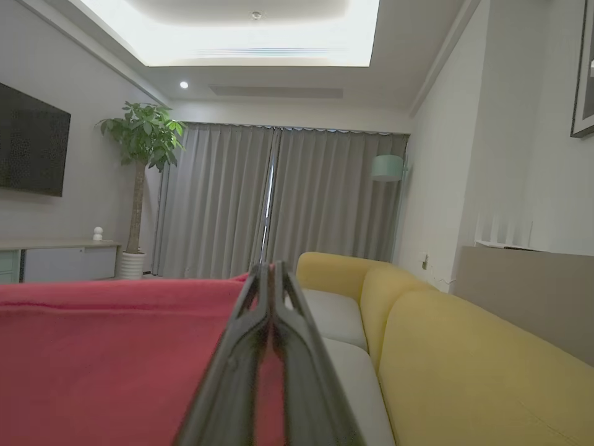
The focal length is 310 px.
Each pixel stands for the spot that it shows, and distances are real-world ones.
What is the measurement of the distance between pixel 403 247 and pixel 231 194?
2.094 m

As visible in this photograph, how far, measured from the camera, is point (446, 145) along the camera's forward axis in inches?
81.60

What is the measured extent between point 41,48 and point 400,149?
135.01 inches

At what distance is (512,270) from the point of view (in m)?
1.066

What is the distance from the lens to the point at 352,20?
2.465 meters

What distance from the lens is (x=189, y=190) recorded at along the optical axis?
388.7cm

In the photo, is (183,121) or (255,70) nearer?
(255,70)

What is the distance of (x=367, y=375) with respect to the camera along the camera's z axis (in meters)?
1.105

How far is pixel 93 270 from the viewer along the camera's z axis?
2.491 metres

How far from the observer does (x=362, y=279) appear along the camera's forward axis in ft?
8.485

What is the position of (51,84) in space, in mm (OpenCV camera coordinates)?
(-1998, -1135, 2343)

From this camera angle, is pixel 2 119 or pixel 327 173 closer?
pixel 2 119

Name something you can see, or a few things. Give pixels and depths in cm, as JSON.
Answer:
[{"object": "yellow sofa", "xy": [477, 352], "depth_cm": 63.3}, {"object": "plant", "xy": [144, 142], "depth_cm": 303.2}]

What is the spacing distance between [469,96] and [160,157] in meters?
2.685

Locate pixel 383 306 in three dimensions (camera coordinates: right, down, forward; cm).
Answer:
(42.5, 41.2, 151.6)

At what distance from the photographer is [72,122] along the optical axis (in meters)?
2.561

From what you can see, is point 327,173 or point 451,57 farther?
point 327,173

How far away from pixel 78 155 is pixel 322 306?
2.551 m
